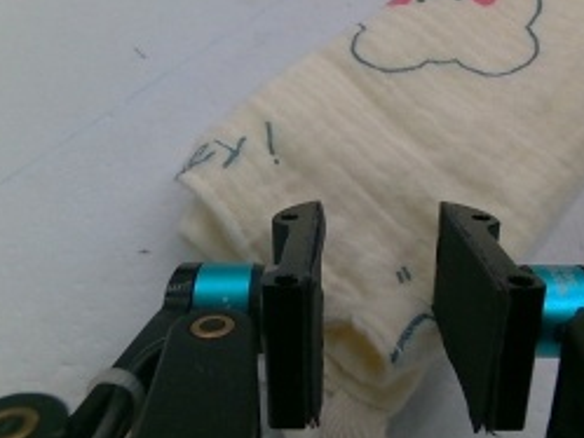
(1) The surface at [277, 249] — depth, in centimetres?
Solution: I'd estimate 8.6 cm.
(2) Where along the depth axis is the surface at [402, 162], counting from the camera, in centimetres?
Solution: About 10.0 cm from the camera.
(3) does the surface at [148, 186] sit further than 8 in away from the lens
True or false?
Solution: false
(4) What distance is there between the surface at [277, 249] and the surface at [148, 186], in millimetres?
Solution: That's roughly 61 mm.
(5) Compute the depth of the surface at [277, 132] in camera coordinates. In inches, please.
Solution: I'd say 4.1 in.
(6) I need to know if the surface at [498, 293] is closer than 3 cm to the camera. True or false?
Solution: false
